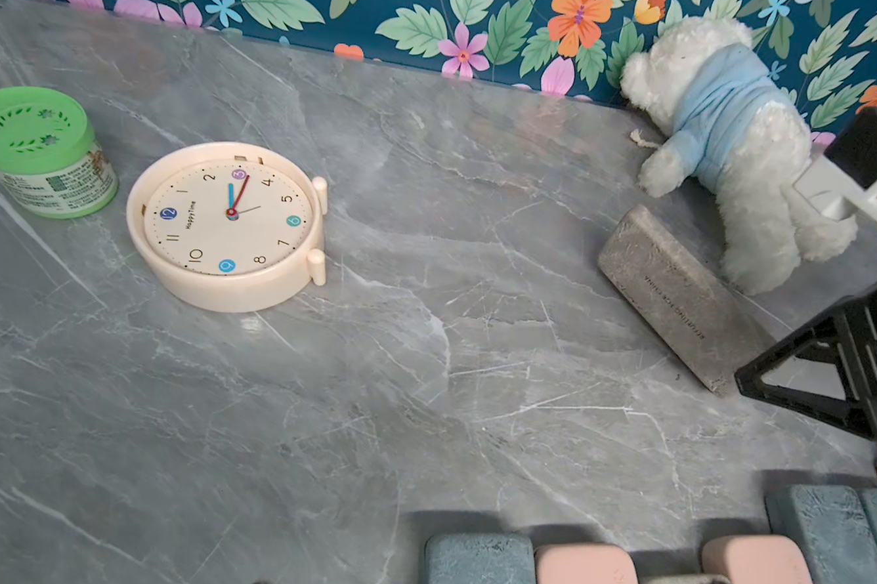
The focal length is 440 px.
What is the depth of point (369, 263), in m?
0.371
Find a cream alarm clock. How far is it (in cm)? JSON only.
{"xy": [226, 211], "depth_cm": 32.1}
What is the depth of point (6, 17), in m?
0.396
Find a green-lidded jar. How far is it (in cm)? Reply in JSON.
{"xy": [25, 129], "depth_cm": 29.0}
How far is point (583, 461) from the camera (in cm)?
33.9
